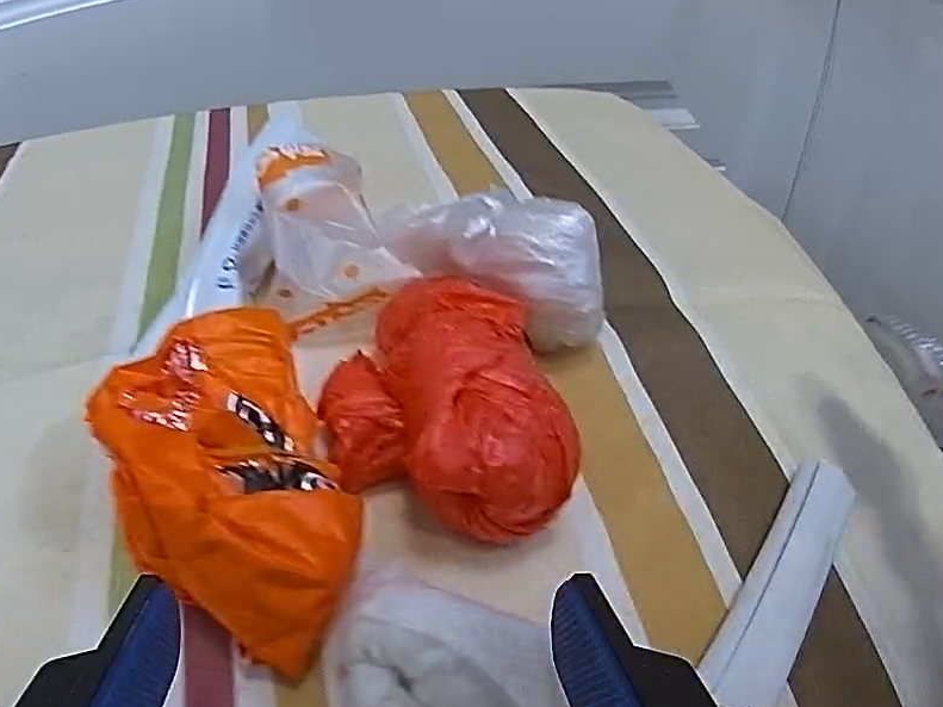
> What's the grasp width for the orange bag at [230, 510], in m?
Approximately 0.048 m.
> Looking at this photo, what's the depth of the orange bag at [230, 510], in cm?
15.1 cm from the camera.
